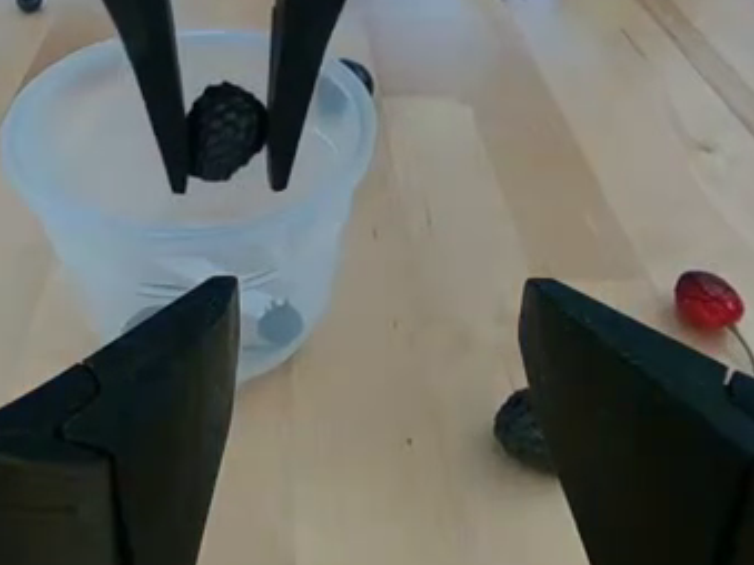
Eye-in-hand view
Operator: Measuring distance in pixels from the image's bottom edge, which of the red berry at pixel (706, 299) or the dark fruit at pixel (227, 123) is farther?
Robot: the dark fruit
Operator: From the camera's view, which way should the dark fruit at pixel (227, 123) not be slid if it is meant to get closer to the red berry sideways: right or left?
Robot: left
Operator: Would cropping away the left half of the photo leave the red berry in it?
Robot: yes
